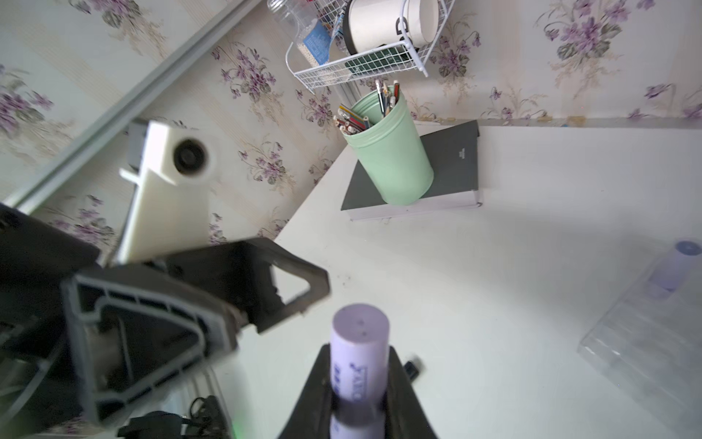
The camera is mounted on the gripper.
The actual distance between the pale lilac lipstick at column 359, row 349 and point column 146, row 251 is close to 15.8 centimeters.
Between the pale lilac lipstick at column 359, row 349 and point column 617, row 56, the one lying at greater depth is point column 617, row 56.
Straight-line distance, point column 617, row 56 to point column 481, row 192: 24.9 centimeters.
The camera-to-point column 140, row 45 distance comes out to 46.4 centimeters.
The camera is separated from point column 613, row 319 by 26.3 centimeters.
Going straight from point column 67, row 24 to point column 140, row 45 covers 9.1 centimeters.
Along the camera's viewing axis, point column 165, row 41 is 48.3 centimeters out.
